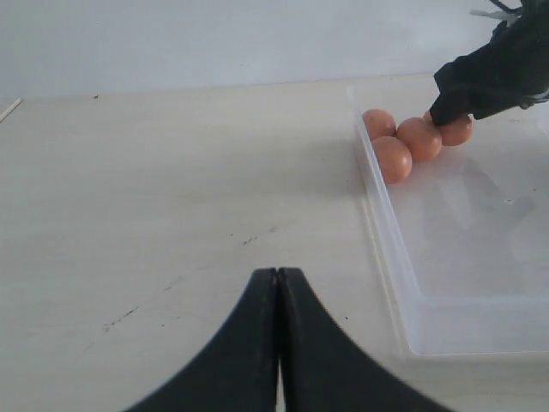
Tell me the gap between the fingertips and the placed egg at x=393, y=156. Answer in inches. Answer: 12.5 in
